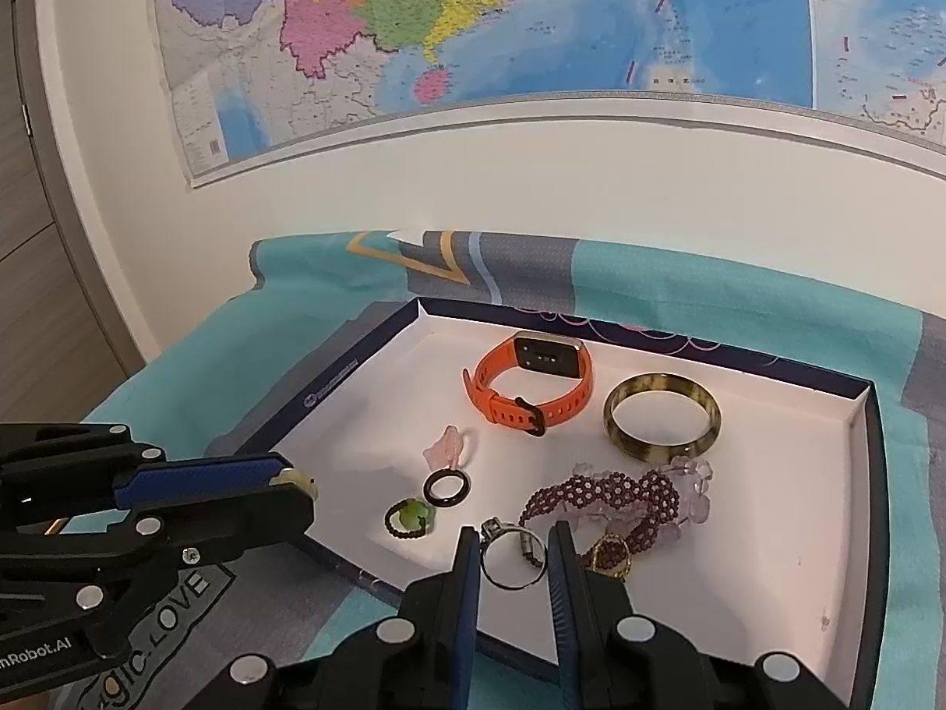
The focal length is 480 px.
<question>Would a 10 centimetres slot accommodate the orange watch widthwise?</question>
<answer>yes</answer>
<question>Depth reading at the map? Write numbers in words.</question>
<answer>twenty-four centimetres</answer>
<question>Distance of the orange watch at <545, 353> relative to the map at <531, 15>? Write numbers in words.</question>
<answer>twenty-four centimetres</answer>
